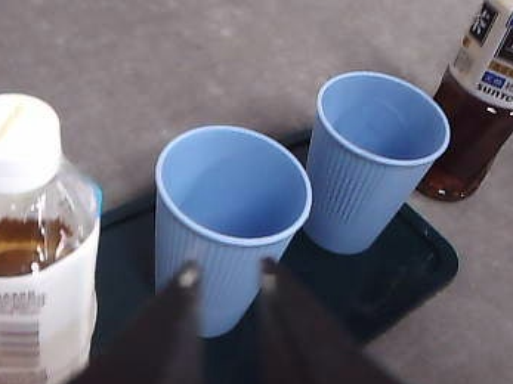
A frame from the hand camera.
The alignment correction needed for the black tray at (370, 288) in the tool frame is 3.6 inches right and 7.5 inches down.
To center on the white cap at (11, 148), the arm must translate left.
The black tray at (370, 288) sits 13.6 inches from the gripper's fingertips.
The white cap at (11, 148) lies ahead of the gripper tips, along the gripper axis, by 3.4 inches.
